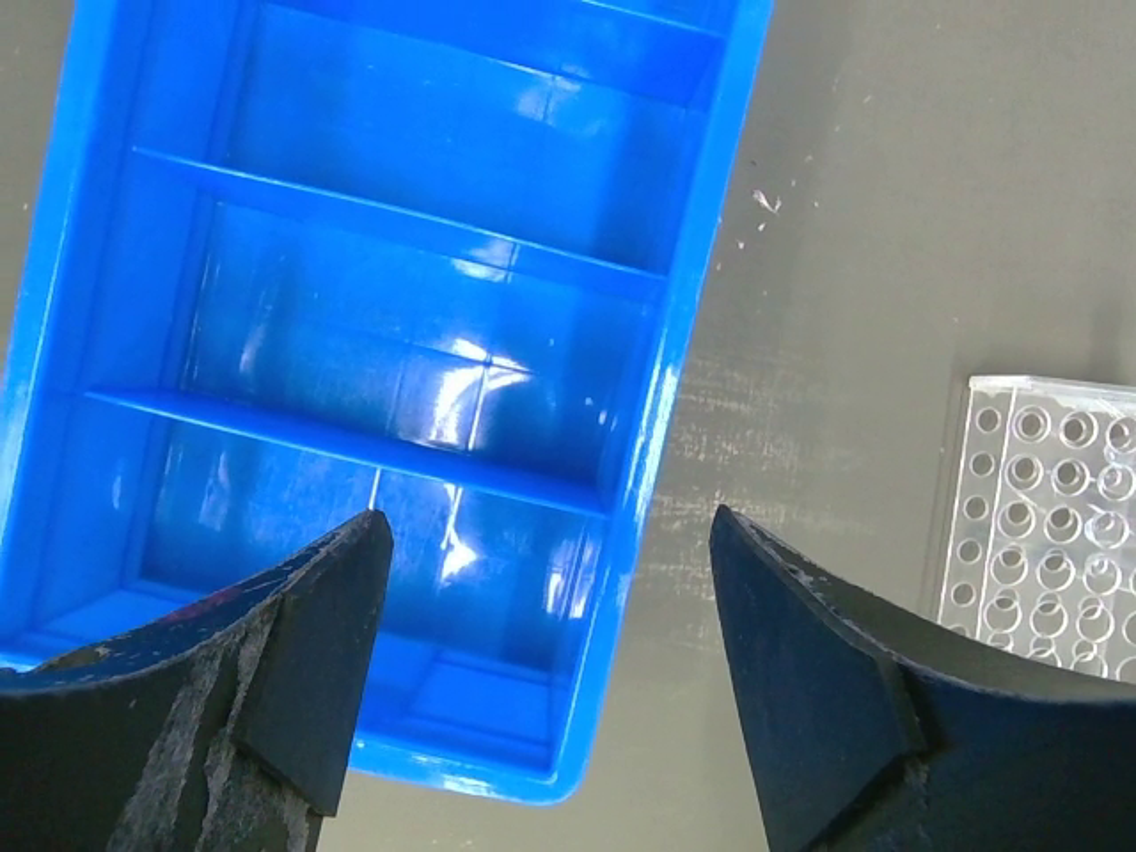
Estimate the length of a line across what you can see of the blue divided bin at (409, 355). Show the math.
True span ≈ 19.6 cm
Opposite edges: (29, 274), (672, 408)
Span in the image = √((672 - 29)² + (408 - 274)²) = 657 px
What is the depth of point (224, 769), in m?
0.075
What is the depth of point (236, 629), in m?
0.084
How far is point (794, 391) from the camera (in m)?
0.298
